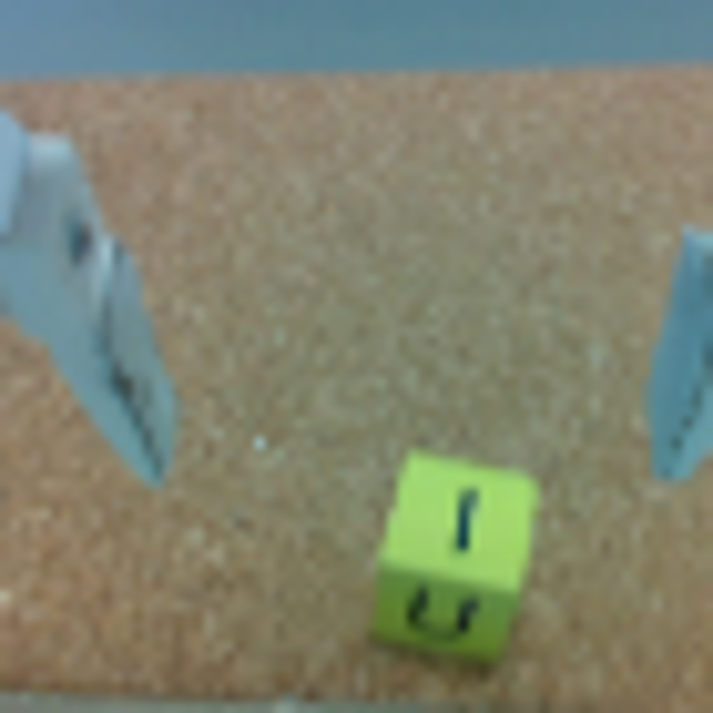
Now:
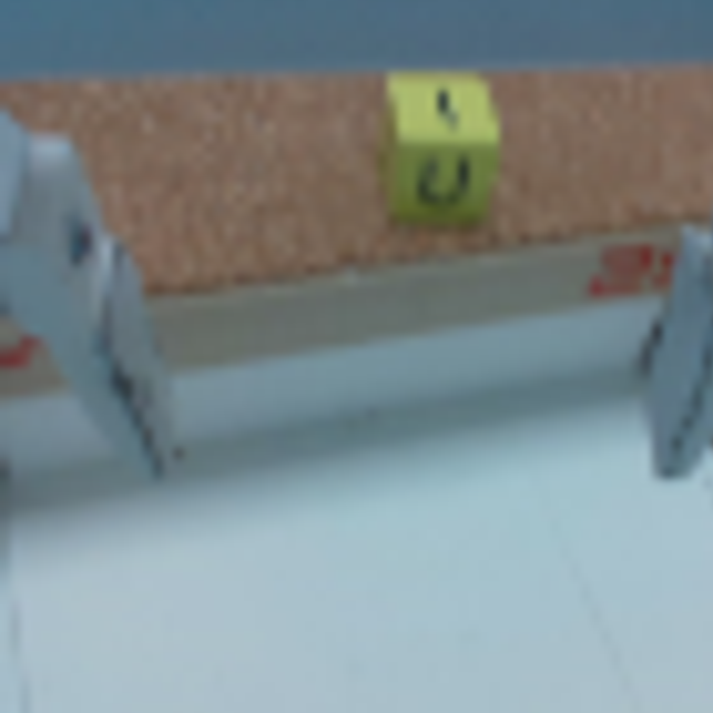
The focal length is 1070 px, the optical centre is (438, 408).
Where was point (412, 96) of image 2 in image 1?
[427, 495]
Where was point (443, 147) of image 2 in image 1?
[440, 581]
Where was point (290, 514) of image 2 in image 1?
out of view
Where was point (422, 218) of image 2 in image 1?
[414, 645]
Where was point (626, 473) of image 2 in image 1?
out of view
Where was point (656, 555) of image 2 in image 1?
out of view
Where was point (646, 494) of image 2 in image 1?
out of view
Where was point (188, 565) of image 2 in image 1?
out of view
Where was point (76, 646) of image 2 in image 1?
out of view
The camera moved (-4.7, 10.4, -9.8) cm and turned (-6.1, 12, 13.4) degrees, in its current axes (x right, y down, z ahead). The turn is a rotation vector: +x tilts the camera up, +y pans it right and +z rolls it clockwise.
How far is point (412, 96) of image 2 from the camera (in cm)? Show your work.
Match in image 1: (427, 495)
Lens distortion: small
Corrected for the turn = (427, 495) rotated by (6.1, -12, -13.4) degrees = (209, 409)
Disparity in y = 409 - 96 = 313 px
Pixels from centre = 409 - 408 = 1 px
Depth = (focal length * move down - pixels from centre * move ahead) / disparity = (1070 * 10.4 - 1 * (-9.8)) / 313 = (11128 - (-9.8)) / 313 = 11137.8 / 313 = 35.6 cm
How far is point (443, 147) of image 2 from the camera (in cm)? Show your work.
Match in image 1: (440, 581)
Lens distortion: small
Corrected for the turn = (440, 581) rotated by (6.1, -12, -13.4) degrees = (243, 489)
Disparity in y = 489 - 147 = 342 px
Pixels from centre = 489 - 408 = 81 px
Depth = (focal length * move down - pixels from centre * move ahead) / disparity = (1070 * 10.4 - 81 * (-9.8)) / 342 = (11128 - (-793.8)) / 342 = 11921.8 / 342 = 34.9 cm
